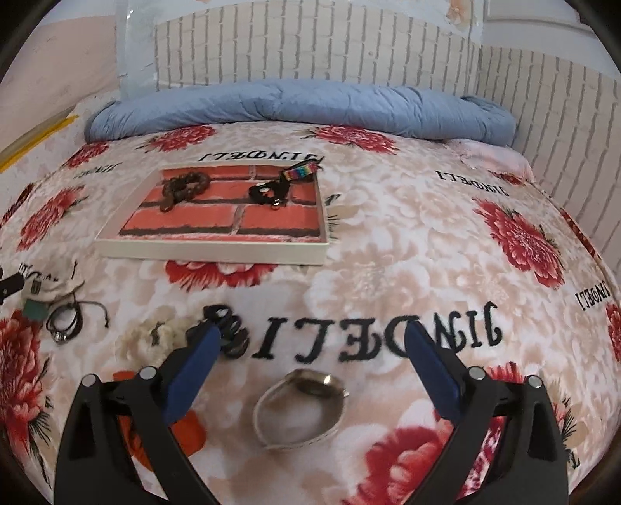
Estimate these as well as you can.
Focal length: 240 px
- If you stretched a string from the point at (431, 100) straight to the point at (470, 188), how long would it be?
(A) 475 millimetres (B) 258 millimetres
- A
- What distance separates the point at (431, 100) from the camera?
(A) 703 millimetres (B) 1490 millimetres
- A
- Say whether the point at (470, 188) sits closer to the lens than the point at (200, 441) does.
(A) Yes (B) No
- B
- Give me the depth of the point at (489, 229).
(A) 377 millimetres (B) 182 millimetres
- A
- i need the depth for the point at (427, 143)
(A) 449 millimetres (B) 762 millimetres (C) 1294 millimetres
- B
